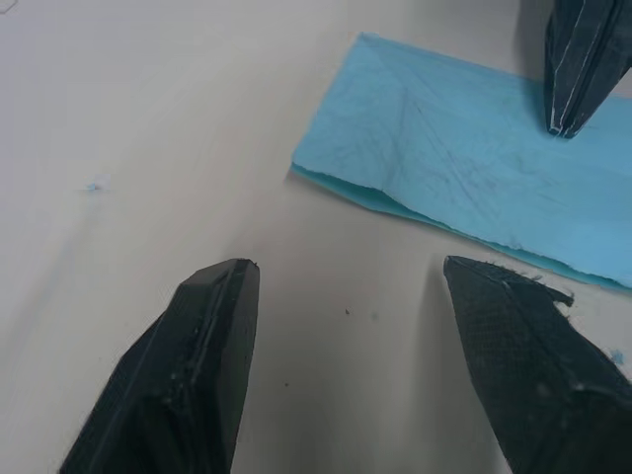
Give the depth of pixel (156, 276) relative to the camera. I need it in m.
0.109

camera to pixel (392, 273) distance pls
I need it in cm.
10.7

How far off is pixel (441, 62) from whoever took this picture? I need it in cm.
13.7

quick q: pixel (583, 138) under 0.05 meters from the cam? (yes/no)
no

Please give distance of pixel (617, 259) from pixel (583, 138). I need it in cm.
4.2

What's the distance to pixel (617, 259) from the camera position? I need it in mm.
105

